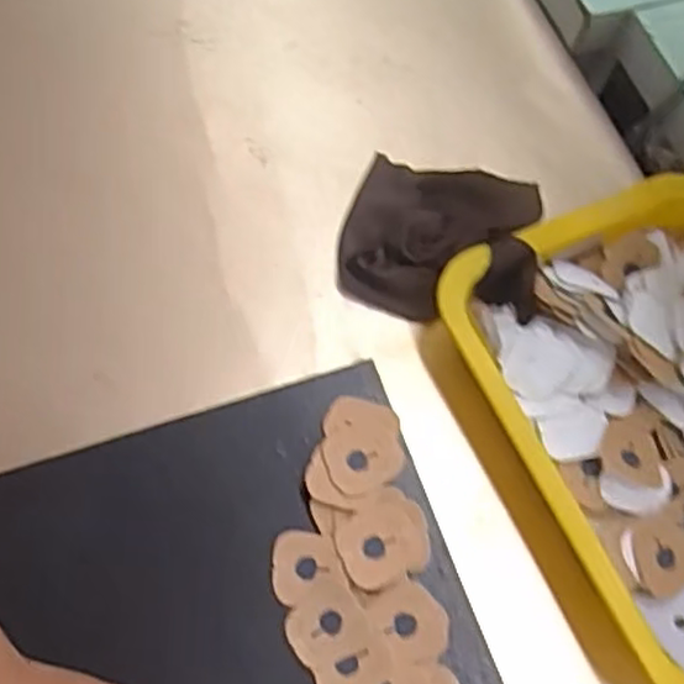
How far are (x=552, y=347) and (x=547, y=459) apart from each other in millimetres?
63

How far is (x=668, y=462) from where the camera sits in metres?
0.455

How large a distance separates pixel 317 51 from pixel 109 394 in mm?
291

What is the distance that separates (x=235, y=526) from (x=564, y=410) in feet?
0.619

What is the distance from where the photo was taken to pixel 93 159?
0.514 m

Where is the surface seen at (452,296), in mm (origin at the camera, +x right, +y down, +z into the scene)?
(61, -28, 460)

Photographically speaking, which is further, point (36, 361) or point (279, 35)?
point (279, 35)

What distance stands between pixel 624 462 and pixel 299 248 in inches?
8.65

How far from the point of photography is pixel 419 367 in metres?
0.478

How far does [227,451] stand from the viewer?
43.0cm

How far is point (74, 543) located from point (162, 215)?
210 millimetres

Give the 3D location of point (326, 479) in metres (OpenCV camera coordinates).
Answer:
(-0.010, 0.070, 0.420)

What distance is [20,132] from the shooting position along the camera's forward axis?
526 mm

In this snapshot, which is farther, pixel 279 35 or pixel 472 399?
pixel 279 35

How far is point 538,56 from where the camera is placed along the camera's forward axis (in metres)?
0.567

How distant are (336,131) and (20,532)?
1.045 feet

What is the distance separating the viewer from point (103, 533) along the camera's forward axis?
1.347 ft

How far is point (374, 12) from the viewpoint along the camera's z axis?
58.1 cm

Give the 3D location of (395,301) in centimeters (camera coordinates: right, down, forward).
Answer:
(3.1, -2.6, 48.9)

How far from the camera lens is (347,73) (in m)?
0.560

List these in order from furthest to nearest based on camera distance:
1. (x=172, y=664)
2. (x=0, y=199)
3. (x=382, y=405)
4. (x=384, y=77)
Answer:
(x=384, y=77) > (x=0, y=199) > (x=382, y=405) > (x=172, y=664)

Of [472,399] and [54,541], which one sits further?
[472,399]

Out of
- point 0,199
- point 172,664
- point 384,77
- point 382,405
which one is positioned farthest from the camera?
point 384,77
